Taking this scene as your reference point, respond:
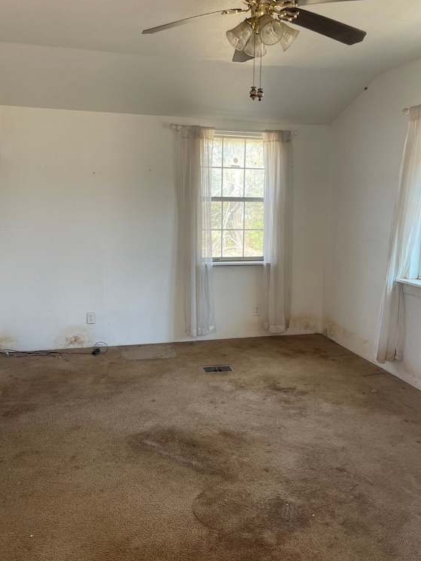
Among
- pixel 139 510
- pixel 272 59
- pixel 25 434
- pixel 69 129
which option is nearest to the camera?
pixel 139 510

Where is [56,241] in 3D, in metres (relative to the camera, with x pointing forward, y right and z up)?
(4.51, -1.55, 0.40)

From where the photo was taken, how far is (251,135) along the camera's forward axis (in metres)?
4.79

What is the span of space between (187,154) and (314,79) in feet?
4.56

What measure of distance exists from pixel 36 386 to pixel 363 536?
2725 mm

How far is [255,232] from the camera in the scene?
16.3ft

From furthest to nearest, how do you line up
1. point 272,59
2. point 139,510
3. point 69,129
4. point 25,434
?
point 69,129, point 272,59, point 25,434, point 139,510

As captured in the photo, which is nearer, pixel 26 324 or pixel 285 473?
pixel 285 473

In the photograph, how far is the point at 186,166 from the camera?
4.56m

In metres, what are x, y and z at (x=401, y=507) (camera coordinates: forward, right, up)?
(2.19, 0.96, -1.14)

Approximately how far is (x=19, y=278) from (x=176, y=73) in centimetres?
247

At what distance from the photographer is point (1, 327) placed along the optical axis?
4466 mm

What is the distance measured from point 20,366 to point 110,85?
8.84 feet

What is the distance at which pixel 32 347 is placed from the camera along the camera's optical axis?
4.55 metres

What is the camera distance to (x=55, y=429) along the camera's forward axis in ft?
9.69

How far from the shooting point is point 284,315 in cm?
498

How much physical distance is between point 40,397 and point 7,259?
1.62 m

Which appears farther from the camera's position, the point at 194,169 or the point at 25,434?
the point at 194,169

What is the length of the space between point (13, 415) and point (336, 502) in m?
2.25

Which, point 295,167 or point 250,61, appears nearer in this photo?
point 250,61

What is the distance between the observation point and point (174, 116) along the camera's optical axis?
4618 millimetres

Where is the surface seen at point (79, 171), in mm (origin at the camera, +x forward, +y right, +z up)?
(4484, -1311, 1087)

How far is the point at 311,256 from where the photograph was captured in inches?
203
